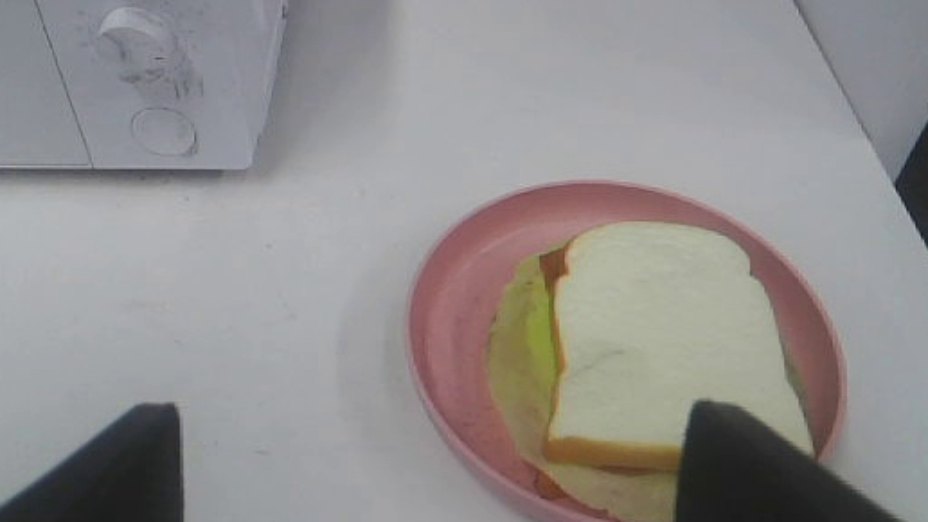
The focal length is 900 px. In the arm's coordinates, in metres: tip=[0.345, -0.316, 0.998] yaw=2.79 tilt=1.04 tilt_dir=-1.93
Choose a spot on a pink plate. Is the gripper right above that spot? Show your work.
Pink plate: at (463, 276)
Where the gripper would land: below the picture
Offset right in the picture ≈ 0.027 m
Offset up in the picture ≈ 0.234 m
Picture right, in the arm's axes = (cos(yaw), sin(yaw)) = (cos(2.79), sin(2.79)) = (-0.939, 0.344)
Picture up, in the arm's axes = (-sin(yaw), cos(yaw)) = (-0.344, -0.939)
Move = offset right · picture right + offset up · picture up = 0.027 · (-0.939, 0.344) + 0.234 · (-0.344, -0.939) = (-0.106, -0.210) m
Goal = tip + move = (0.345, -0.316) + (-0.106, -0.210) = (0.239, -0.526) m
Distance to move = √((-0.106)² + (-0.210)²) = 0.235 m
Lined up (within 0.02 m)? 0.235 ≥ 0.02, so no
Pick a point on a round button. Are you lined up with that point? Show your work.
Round button: at (164, 132)
Where the gripper would land: below the picture
Offset right in the picture ≈ -0.140 m
Offset up in the picture ≈ 0.315 m
Picture right, in the arm's axes = (cos(yaw), sin(yaw)) = (cos(2.79), sin(2.79)) = (-0.939, 0.344)
Picture up, in the arm's axes = (-sin(yaw), cos(yaw)) = (-0.344, -0.939)
Move = offset right · picture right + offset up · picture up = -0.140 · (-0.939, 0.344) + 0.315 · (-0.344, -0.939) = (0.023, -0.344) m
Goal = tip + move = (0.345, -0.316) + (0.023, -0.344) = (0.368, -0.660) m
Distance to move = √(0.023² + (-0.344)²) = 0.345 m
Lined up (within 0.02 m)? 0.345 ≥ 0.02, so no
